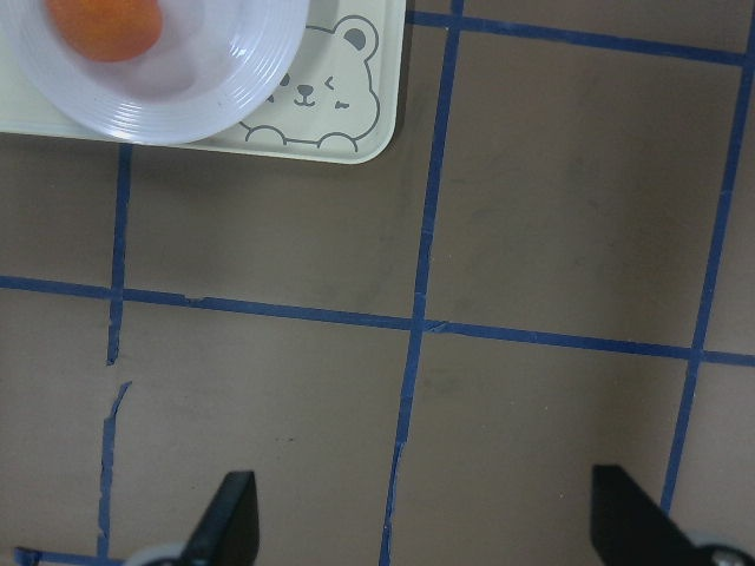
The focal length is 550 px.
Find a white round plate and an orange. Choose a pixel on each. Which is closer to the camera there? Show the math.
White round plate: pixel (221, 56), depth ≈ 41.7 cm
Orange: pixel (109, 30), depth ≈ 37.7 cm
Depths: 37.7 < 41.7
Closer: orange
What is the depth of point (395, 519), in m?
0.474
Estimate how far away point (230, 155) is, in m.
0.429
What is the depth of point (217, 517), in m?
0.121
